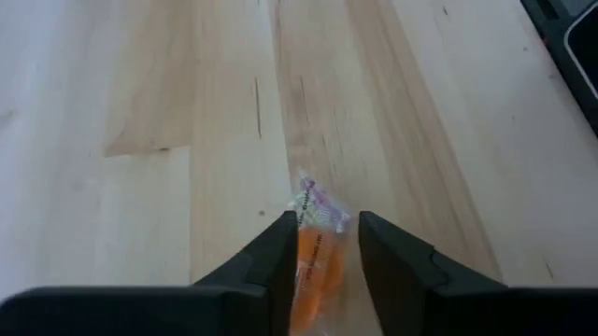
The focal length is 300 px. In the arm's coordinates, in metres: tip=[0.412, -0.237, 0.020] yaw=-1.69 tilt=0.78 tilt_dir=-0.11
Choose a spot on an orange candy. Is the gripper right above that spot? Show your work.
Orange candy: at (316, 261)
Spot straight below the gripper: (327, 232)
Gap right in the image: about -0.005 m
Gap up in the image: about -0.012 m
Image right, in the arm's axes = (cos(yaw), sin(yaw)) = (cos(-1.69), sin(-1.69)) = (-0.119, -0.993)
Image up, in the arm's axes = (-sin(yaw), cos(yaw)) = (0.993, -0.119)
Move = gap right * image right + gap up * image up = -0.005 * (-0.119, -0.993) + (-0.012) * (0.993, -0.119) = (-0.011, 0.006) m
Goal = tip + move = (0.412, -0.237) + (-0.011, 0.006) = (0.401, -0.231) m
Distance to move = sqrt((-0.011)^2 + 0.006^2) = 0.013 m
Lined up (within 0.02 m)? 0.013 < 0.02, so yes
